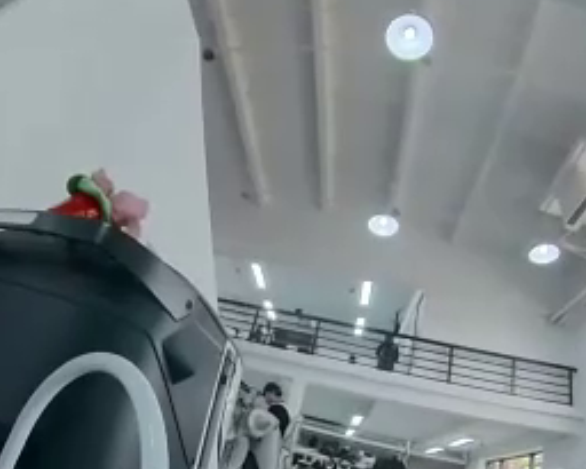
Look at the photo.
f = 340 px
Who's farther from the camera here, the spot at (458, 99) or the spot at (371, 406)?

the spot at (371, 406)

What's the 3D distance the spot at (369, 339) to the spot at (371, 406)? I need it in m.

about 1.26 m

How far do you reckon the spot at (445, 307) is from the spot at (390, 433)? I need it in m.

about 2.72 m

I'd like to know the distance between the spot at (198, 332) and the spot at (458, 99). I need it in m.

about 5.30 m

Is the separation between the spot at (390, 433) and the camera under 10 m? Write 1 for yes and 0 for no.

1

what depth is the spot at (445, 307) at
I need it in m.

about 6.08 m

